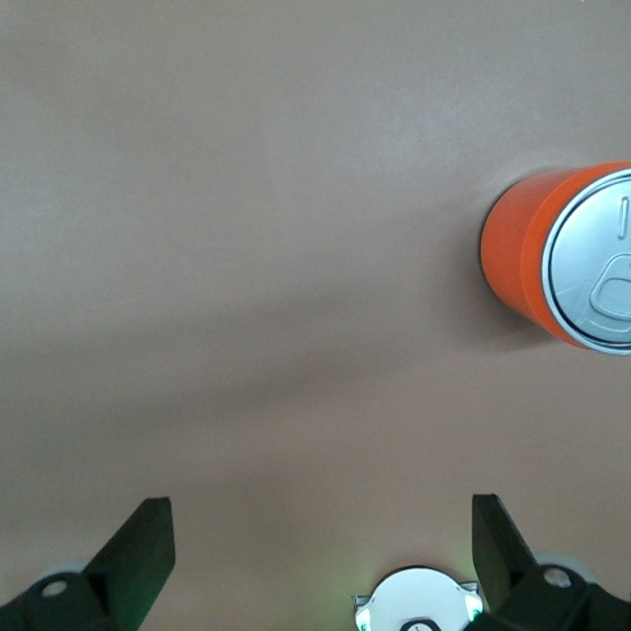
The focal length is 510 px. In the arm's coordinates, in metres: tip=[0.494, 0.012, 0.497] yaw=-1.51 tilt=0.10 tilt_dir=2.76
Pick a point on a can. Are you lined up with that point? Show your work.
Can: at (609, 253)
Where the gripper would land: (361, 283)
Gap right in the image ≈ 0.220 m
Gap up in the image ≈ 0.054 m
Image right, in the arm's axes = (cos(yaw), sin(yaw)) = (cos(-1.51), sin(-1.51)) = (0.061, -0.998)
Image up, in the arm's axes = (-sin(yaw), cos(yaw)) = (0.998, 0.061)
Move = gap right · image right + gap up · image up = 0.220 · (0.061, -0.998) + 0.054 · (0.998, 0.061) = (0.067, -0.216) m
Goal = tip + move = (0.494, 0.012) + (0.067, -0.216) = (0.561, -0.204) m
Length of the move = √(0.067² + (-0.216)²) = 0.226 m
Lined up (within 0.02 m)? 0.226 ≥ 0.02, so no
